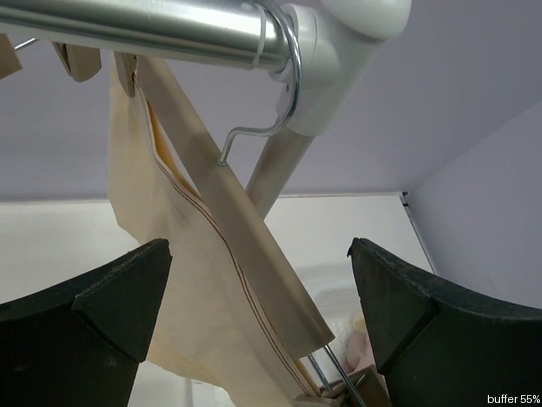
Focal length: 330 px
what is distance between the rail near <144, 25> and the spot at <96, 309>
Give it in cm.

About 7.6 cm, straight-line.

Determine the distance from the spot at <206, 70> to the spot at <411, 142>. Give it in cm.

Roughly 40.6 cm in a straight line.

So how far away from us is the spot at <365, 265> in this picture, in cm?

Close to 13.0 cm.

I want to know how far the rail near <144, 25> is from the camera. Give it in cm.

The camera is 8.6 cm from the rail near <144, 25>.

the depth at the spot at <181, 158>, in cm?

Its depth is about 17.6 cm.

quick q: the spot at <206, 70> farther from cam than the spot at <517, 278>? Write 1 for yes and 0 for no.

0

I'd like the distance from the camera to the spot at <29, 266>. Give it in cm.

Estimated at 43.9 cm.

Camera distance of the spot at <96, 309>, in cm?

Close to 8.9 cm.

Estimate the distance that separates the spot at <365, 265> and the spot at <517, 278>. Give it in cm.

About 64.1 cm apart.

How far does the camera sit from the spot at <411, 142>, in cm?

Maybe 60.3 cm.

